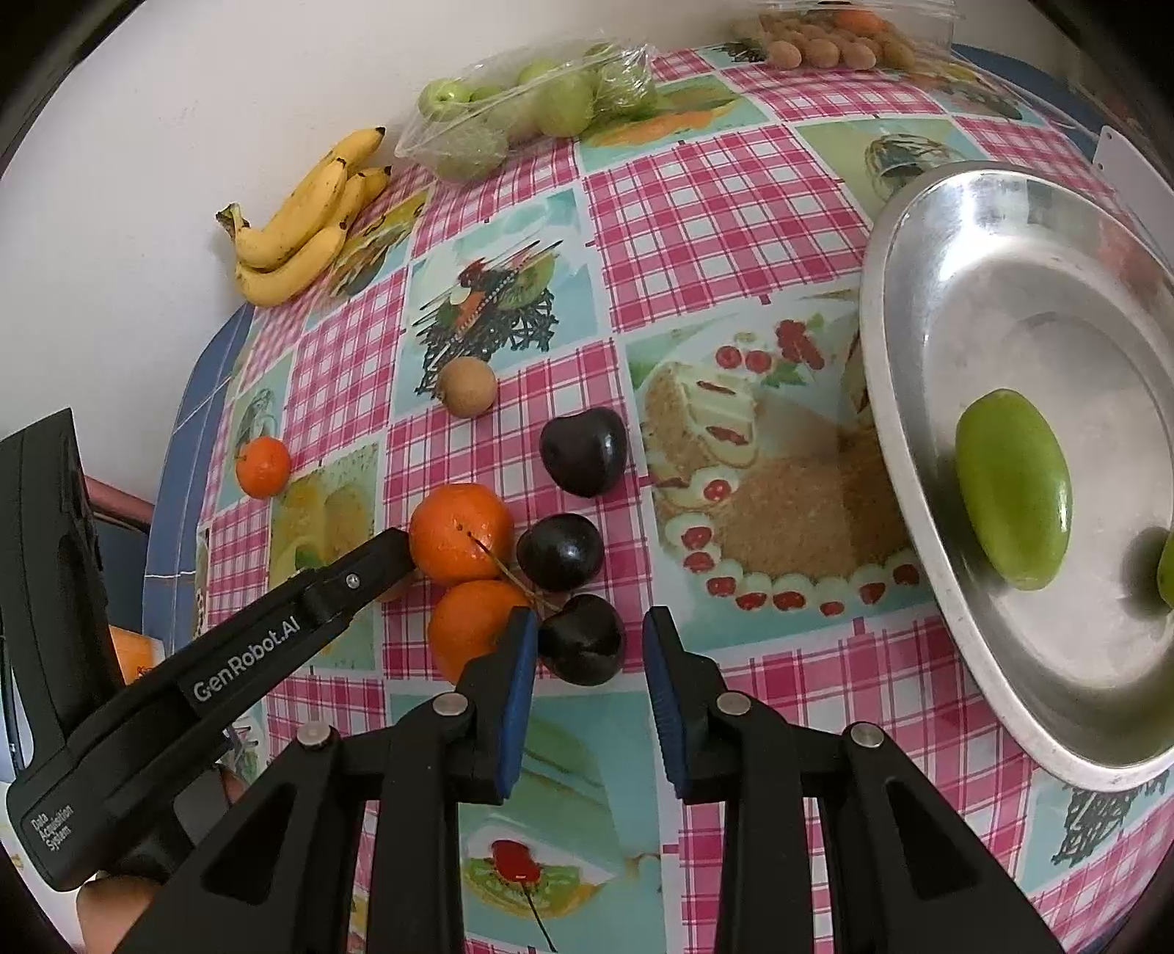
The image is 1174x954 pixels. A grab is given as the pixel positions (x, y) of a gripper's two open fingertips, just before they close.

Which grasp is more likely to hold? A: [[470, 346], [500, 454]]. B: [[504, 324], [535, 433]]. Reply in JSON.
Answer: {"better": "A", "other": "slips"}

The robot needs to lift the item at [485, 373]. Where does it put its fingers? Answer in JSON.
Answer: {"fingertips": [[446, 441], [514, 353]]}

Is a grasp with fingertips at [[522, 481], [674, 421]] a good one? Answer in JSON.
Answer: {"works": true}

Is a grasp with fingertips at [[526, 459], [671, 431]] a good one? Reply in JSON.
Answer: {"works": true}

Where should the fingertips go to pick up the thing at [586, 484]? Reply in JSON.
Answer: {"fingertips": [[541, 399], [670, 531]]}

